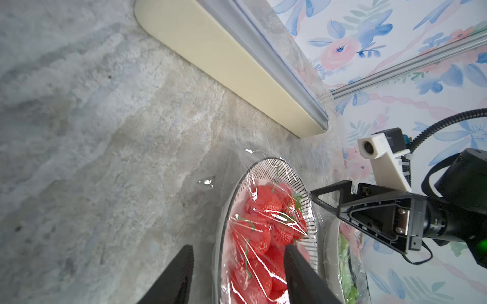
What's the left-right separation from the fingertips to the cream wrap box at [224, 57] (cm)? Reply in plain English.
Just about 1.6 cm left.
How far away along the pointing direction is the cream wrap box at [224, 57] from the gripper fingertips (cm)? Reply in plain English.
13.8 cm more.
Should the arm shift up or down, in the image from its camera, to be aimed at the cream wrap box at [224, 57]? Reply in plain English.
Up from the camera's view.
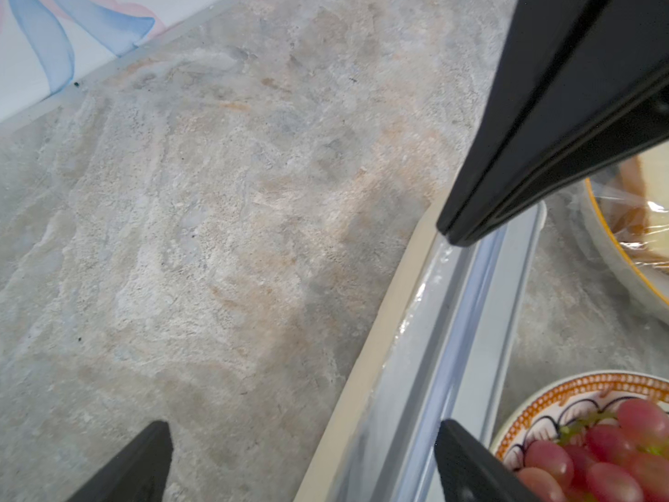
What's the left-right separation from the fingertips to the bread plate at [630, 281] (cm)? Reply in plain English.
Just about 20.7 cm right.
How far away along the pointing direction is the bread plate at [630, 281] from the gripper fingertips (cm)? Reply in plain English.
10.6 cm more.
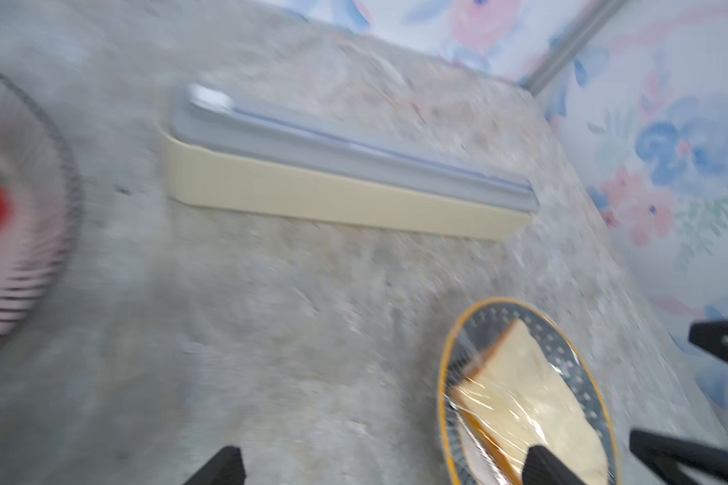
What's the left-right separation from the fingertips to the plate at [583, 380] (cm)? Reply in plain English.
Just about 19.7 cm right.
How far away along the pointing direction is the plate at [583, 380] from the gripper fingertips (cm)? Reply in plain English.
18.3 cm more.
